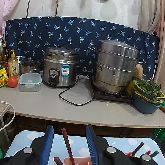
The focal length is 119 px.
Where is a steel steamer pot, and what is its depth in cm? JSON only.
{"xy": [115, 68], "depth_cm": 62.5}
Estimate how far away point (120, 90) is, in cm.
71.1
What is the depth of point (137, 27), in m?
0.892
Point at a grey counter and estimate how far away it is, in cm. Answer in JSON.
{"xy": [88, 110], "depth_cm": 61.3}
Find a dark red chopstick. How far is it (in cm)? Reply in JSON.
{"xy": [69, 151], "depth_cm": 23.3}
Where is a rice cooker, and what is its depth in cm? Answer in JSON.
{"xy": [60, 68], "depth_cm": 72.5}
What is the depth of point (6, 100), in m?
0.601
